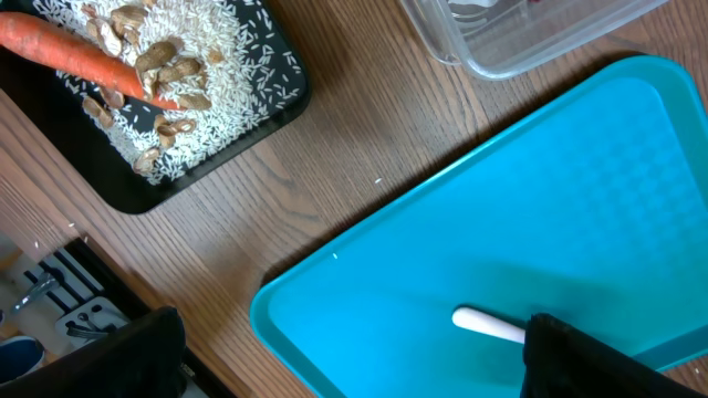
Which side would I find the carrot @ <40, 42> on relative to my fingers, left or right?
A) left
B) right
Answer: A)
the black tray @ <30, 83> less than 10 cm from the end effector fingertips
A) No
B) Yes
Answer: A)
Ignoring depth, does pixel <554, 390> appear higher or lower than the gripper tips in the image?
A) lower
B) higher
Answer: A)
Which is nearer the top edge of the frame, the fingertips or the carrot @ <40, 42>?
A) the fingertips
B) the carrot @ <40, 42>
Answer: B)
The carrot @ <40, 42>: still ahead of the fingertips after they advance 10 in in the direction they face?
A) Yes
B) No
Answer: B)
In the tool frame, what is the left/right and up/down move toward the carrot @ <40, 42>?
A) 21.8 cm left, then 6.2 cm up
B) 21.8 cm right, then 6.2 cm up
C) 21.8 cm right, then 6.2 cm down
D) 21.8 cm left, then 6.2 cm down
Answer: A)
